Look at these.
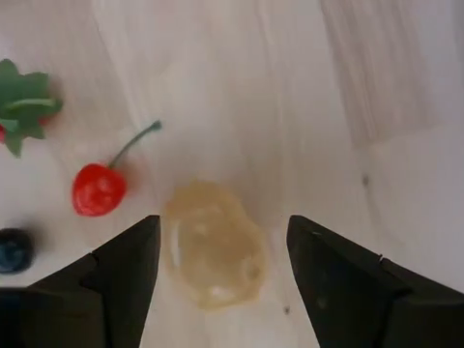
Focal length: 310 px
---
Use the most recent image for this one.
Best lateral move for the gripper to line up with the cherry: left.
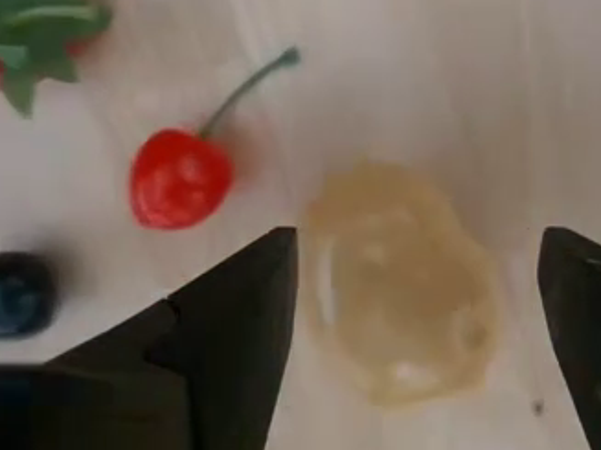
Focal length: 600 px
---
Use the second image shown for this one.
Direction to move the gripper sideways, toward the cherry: left.
